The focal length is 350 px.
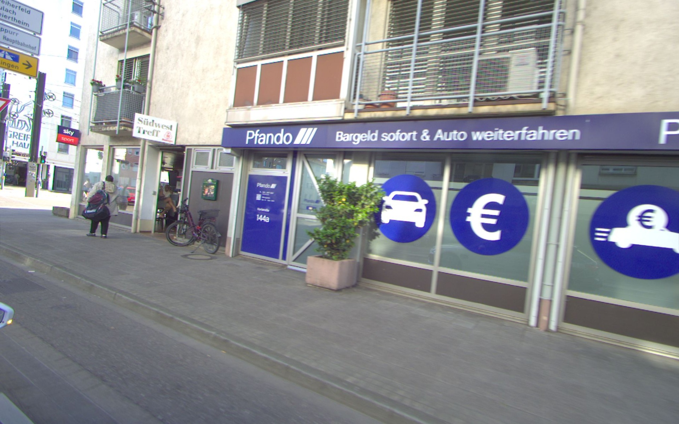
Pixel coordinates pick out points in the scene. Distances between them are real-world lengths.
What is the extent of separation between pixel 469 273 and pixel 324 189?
2.77 m

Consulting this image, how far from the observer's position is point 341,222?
592cm

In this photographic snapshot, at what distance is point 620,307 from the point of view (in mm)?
4673

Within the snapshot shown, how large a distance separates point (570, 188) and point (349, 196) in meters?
3.37

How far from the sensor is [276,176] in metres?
7.84

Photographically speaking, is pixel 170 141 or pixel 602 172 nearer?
pixel 602 172

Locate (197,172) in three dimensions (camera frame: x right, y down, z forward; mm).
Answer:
(-3810, -1262, 9272)

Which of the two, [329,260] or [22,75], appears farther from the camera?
[22,75]

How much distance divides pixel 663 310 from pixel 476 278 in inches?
89.4

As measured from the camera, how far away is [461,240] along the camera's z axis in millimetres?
5764

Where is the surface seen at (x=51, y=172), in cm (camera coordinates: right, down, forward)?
(-3529, -571, 4249)

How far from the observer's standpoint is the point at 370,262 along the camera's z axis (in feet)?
21.6

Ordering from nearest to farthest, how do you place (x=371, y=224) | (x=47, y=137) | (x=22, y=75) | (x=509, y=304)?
1. (x=509, y=304)
2. (x=371, y=224)
3. (x=22, y=75)
4. (x=47, y=137)

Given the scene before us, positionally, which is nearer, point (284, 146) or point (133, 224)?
point (284, 146)

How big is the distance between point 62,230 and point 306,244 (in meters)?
7.42

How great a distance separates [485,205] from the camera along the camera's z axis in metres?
5.63

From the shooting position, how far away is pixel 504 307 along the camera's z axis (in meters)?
5.36

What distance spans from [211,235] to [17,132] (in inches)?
1902

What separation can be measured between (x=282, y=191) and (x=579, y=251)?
18.2 feet

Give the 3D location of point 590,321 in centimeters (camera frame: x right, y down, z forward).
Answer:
(347, 134, 486)

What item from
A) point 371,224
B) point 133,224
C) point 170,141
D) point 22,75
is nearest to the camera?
point 371,224

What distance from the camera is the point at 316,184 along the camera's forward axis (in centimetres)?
638

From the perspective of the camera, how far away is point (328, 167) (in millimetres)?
7137
